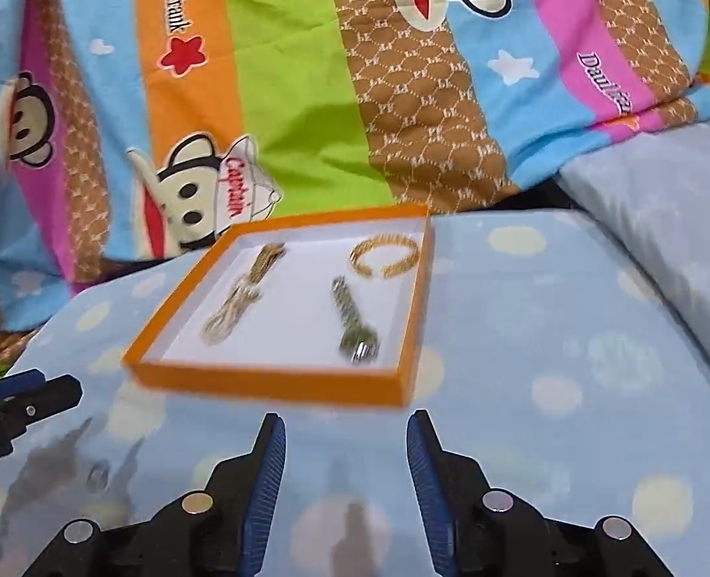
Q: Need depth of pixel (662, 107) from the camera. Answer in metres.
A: 0.400 metres.
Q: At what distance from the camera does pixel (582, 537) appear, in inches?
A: Maybe 2.5 inches.
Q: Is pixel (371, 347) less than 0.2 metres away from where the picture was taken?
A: nope
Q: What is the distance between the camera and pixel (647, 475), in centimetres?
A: 14.6 centimetres from the camera.
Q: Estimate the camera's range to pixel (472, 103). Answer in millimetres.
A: 441 millimetres from the camera.
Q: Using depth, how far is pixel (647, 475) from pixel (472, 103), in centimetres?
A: Straight line: 42.9 centimetres.
